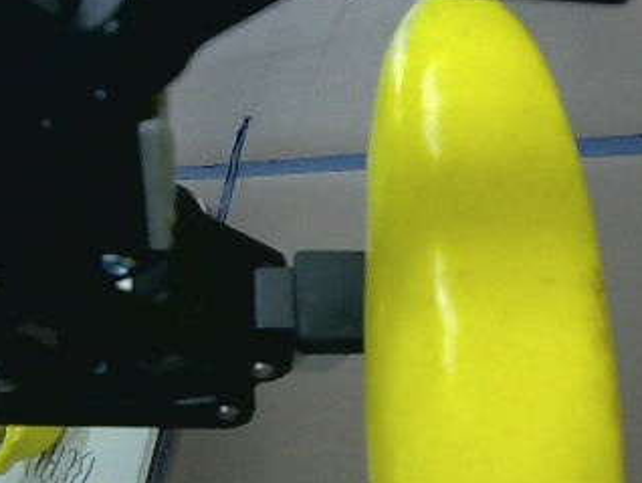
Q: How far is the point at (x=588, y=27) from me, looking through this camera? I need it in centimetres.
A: 45.3 centimetres
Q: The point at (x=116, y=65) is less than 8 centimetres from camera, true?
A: no
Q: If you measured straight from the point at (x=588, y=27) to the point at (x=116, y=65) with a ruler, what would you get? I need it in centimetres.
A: 35.8 centimetres
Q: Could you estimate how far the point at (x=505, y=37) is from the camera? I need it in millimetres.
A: 160 millimetres
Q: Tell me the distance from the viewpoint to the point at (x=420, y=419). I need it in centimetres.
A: 13.1 centimetres
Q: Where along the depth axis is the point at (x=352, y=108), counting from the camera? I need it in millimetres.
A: 555 millimetres
